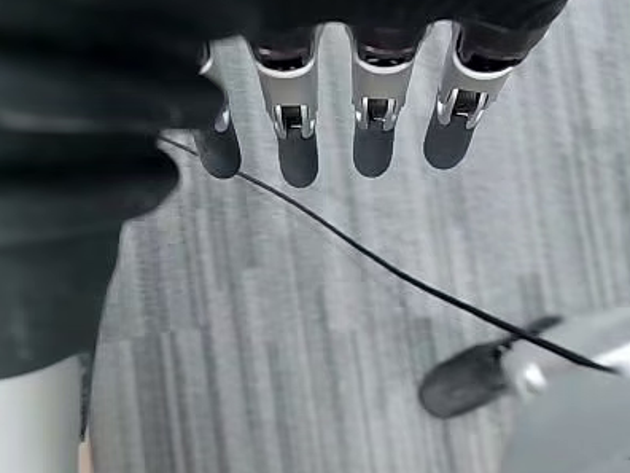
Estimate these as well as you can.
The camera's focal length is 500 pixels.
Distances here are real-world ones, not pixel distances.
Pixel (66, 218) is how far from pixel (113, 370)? 67.6 cm
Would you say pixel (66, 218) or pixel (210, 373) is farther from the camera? Pixel (210, 373)
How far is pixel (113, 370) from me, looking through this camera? 65.5 cm
